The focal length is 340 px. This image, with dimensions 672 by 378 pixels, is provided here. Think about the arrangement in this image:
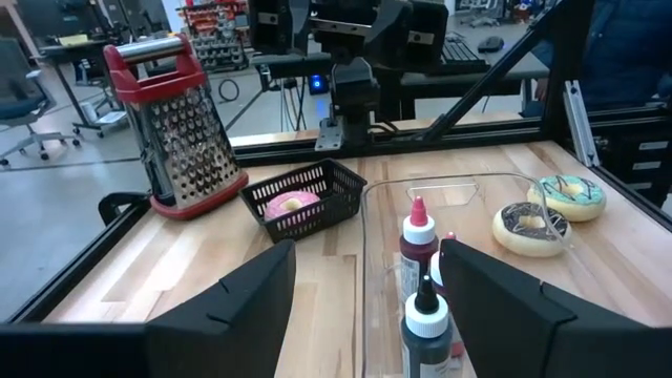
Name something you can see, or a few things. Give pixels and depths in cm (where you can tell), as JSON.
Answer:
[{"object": "pink donut", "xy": [292, 203]}, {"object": "small black basket", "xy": [334, 182], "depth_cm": 54.3}]

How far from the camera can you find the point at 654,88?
103.0 centimetres

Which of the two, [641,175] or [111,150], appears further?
[111,150]

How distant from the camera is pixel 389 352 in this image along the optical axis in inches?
11.97

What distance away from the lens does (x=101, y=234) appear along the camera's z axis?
1.665 feet

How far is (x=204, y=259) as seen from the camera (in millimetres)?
448

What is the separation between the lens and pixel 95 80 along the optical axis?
3.636 metres

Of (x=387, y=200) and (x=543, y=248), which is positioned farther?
(x=387, y=200)

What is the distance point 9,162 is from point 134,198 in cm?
441.2

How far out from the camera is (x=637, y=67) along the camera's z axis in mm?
1042

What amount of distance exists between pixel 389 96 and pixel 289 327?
72.5 centimetres

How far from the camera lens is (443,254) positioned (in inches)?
4.09

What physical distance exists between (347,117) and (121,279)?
1.438ft

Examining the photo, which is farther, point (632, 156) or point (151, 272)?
point (632, 156)

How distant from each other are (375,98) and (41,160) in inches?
173.02

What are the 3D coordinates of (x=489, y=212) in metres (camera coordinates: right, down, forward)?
(0.206, 0.028, 0.463)

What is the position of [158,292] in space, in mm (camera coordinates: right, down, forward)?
(-217, 121, 405)

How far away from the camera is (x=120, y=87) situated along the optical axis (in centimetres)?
44.9
